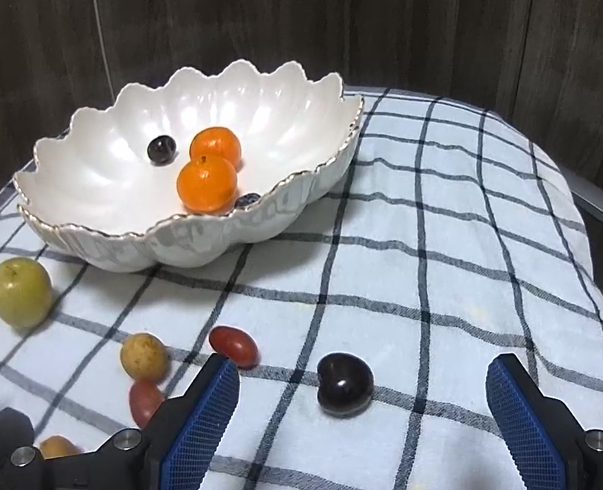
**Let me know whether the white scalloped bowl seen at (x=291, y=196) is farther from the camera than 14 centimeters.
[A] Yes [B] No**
[A] Yes

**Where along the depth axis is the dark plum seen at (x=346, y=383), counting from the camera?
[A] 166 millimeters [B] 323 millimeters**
[A] 166 millimeters

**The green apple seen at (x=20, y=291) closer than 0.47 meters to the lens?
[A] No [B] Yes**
[B] Yes

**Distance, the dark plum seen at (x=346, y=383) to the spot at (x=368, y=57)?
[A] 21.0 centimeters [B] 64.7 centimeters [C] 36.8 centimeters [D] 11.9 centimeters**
[B] 64.7 centimeters

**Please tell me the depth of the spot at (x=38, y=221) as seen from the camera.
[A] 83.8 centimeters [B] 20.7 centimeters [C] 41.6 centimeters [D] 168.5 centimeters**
[B] 20.7 centimeters

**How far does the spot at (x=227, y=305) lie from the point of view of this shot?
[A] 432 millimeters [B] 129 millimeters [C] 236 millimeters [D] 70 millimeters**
[C] 236 millimeters

